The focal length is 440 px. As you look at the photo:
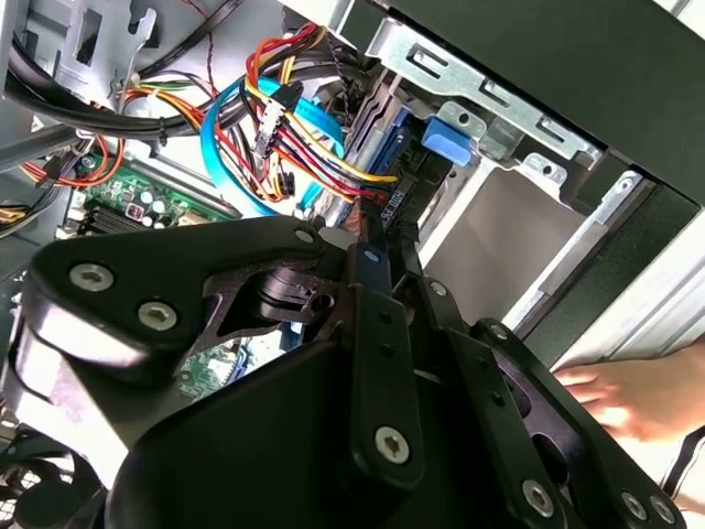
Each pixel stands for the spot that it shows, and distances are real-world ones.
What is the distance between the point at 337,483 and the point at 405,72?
11.1 cm

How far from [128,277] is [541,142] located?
0.413 ft

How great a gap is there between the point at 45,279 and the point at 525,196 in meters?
0.22

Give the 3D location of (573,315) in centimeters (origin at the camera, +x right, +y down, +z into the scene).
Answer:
(8.4, 2.0, 16.3)

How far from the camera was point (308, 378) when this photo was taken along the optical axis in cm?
8.0

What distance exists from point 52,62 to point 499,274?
0.971ft

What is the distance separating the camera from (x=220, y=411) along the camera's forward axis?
0.07m

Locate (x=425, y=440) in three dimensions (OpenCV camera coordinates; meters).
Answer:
(0.013, 0.032, 0.078)

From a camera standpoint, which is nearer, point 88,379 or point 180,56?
point 88,379

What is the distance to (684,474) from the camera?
1.547ft

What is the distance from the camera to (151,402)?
67 mm

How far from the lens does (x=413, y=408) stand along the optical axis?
0.07 metres

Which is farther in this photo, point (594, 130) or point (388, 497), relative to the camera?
point (594, 130)

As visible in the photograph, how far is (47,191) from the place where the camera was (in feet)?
0.97

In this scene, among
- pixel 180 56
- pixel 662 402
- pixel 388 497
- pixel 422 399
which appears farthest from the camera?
pixel 662 402

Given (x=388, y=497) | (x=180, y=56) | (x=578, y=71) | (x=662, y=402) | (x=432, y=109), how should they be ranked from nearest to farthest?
1. (x=388, y=497)
2. (x=578, y=71)
3. (x=432, y=109)
4. (x=180, y=56)
5. (x=662, y=402)

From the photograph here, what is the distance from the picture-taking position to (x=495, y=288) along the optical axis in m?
0.21

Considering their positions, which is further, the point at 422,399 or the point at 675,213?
the point at 675,213

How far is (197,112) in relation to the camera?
0.23m

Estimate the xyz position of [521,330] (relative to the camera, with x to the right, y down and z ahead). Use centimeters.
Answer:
(6.7, 2.6, 17.0)

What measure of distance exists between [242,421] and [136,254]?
0.04 metres

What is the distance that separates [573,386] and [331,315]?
0.36 m

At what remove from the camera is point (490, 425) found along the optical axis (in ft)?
0.25
